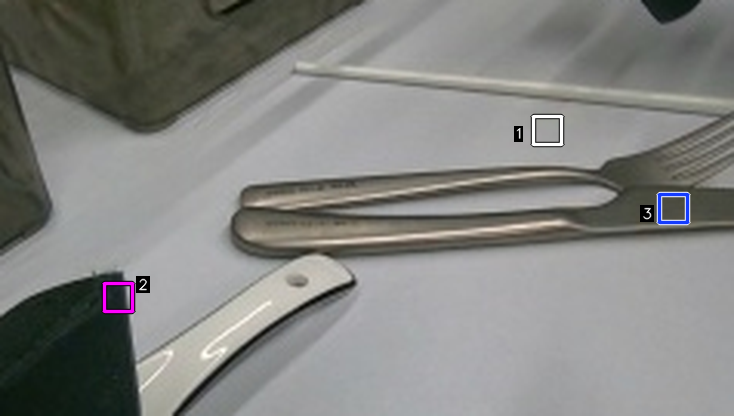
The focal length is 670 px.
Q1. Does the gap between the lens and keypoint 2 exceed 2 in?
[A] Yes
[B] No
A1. A

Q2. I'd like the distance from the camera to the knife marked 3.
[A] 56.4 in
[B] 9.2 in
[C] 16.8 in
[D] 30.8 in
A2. B

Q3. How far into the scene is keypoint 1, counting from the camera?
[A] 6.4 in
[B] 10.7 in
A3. B

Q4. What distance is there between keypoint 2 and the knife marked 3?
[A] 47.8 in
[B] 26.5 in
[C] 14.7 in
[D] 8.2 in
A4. D

